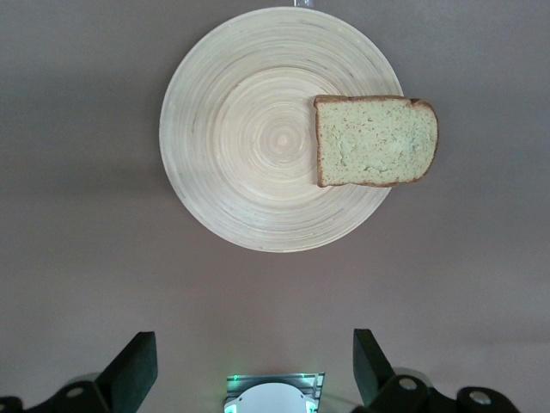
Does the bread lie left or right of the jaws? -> Right.
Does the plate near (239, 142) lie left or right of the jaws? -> Left.
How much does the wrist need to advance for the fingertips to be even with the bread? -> Roughly 0.251 metres.
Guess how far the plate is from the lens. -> Roughly 0.431 metres.
